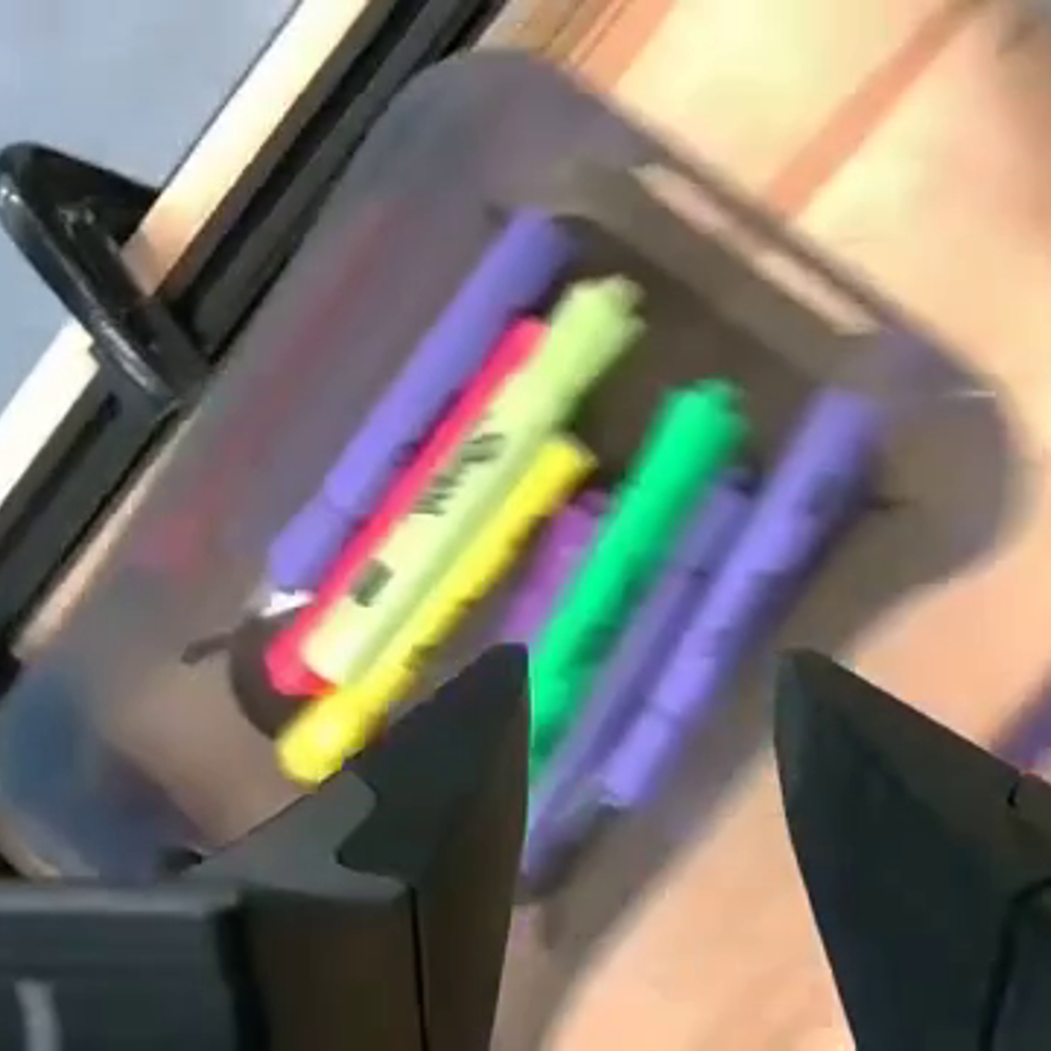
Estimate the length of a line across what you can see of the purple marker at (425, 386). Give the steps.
True size ~ 11.6 cm
Opposite edges: (273, 580), (553, 225)
Apparent size = sqrt((553 - 273)**2 + (580 - 225)**2) = 452 px
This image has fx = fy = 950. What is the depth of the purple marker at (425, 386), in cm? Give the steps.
Depth = focal length * true size / apparent size = 950 * 11.6 / 452 = 24.4 cm
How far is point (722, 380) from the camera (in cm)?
23.7
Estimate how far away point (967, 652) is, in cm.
24.0
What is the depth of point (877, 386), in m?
0.236
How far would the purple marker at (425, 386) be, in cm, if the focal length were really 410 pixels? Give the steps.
Depth = focal length * true size / apparent size = 410 * 11.6 / 452 = 10.5 cm
